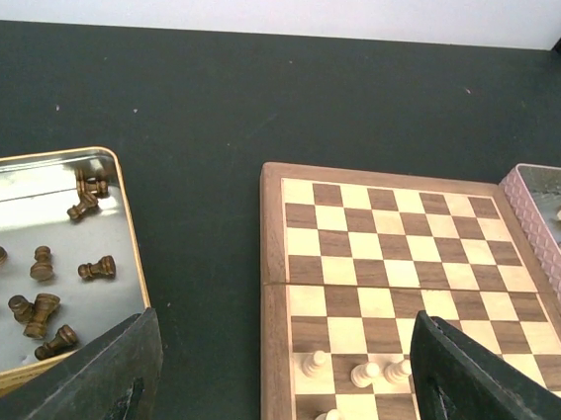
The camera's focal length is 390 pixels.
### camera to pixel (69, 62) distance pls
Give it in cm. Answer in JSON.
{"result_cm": 49.9}

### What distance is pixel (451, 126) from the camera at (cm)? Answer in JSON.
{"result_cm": 55.6}

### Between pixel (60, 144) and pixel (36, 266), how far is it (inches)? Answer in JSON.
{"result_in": 6.2}

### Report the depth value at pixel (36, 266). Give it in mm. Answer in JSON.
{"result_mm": 313}

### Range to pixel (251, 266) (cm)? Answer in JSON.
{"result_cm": 36.6}

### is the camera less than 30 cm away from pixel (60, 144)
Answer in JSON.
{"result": false}

